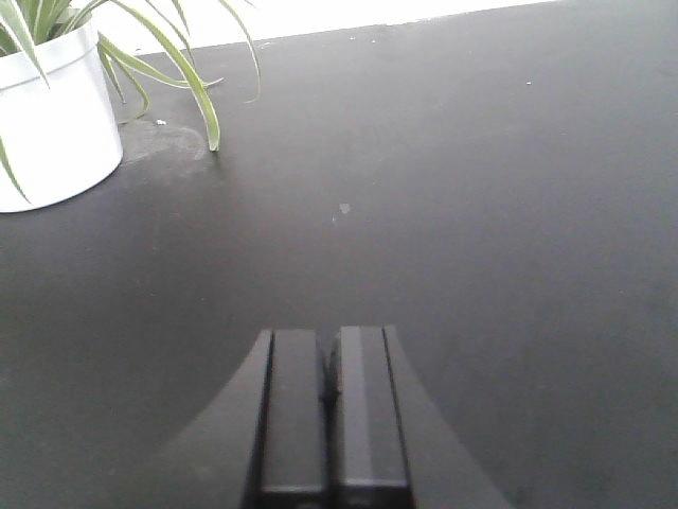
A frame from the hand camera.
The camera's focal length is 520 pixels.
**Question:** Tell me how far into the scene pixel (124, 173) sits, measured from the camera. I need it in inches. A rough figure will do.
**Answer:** 20in

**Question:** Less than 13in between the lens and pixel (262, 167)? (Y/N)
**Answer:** N

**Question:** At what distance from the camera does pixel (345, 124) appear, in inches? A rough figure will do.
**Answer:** 21in

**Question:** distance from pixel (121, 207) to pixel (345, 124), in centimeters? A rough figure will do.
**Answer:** 23cm

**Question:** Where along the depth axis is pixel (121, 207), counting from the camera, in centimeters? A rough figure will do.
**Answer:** 45cm

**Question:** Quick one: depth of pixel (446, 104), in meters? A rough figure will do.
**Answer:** 0.53m

